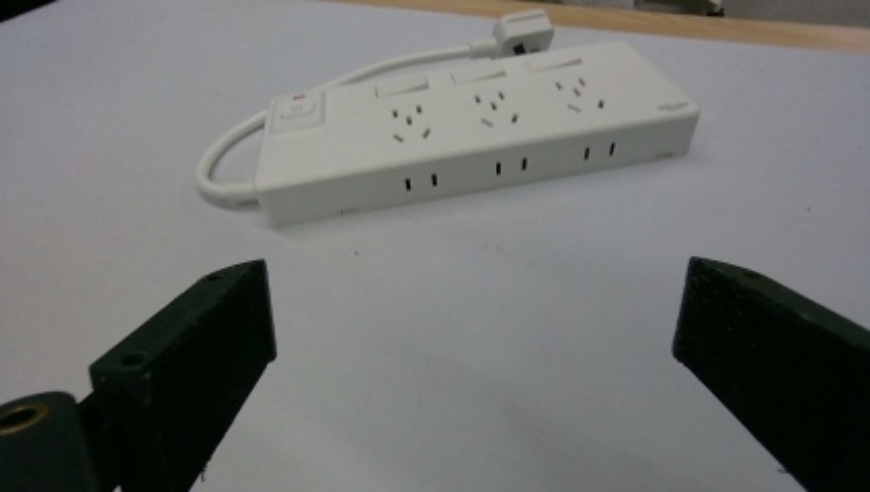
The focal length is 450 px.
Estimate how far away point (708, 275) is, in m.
0.09
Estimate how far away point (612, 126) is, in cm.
20.9
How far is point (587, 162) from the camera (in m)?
0.22
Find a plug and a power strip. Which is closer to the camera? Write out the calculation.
Plug: pixel (524, 27), depth ≈ 27.2 cm
Power strip: pixel (407, 138), depth ≈ 21.7 cm
Comparison: 21.7 < 27.2
Closer to the camera: power strip
